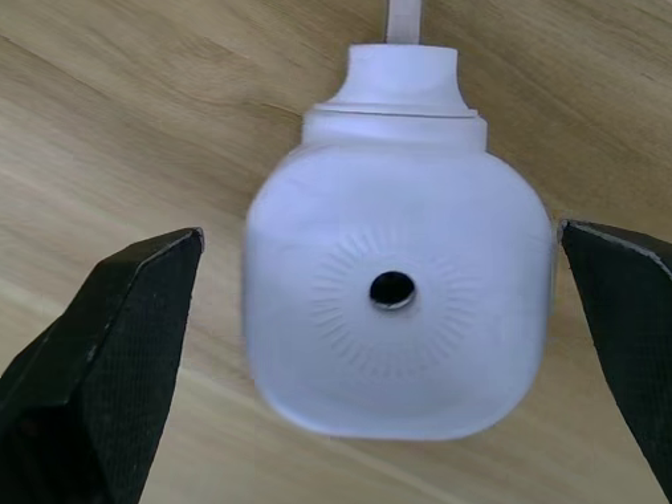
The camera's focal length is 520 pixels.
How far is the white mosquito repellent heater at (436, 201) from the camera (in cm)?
9.0
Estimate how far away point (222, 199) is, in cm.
12.8
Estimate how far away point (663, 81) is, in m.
0.121
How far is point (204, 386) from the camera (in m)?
0.142
